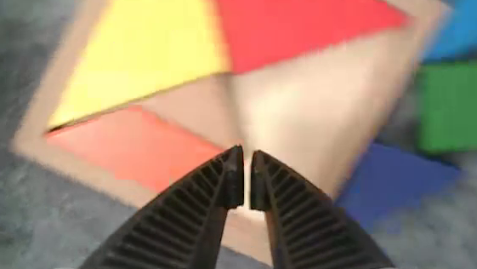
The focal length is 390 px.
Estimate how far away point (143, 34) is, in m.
0.14
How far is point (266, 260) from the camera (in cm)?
15.9
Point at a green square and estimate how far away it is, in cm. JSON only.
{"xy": [464, 107], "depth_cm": 15.4}
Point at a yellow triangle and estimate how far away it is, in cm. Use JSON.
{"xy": [146, 38], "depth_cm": 14.1}
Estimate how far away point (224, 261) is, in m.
0.17
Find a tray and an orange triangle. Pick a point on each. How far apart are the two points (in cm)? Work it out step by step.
Tray: pixel (307, 99), depth ≈ 15.6 cm
Orange triangle: pixel (129, 144), depth ≈ 14.7 cm
Offset in the image plane ≈ 7.1 cm
Depth offset = 15.6 - 14.7 = 0.9 cm
Distance = √(offset in the image plane² + depth offset²) = √(7.1² + 0.9²) = 7.2 cm
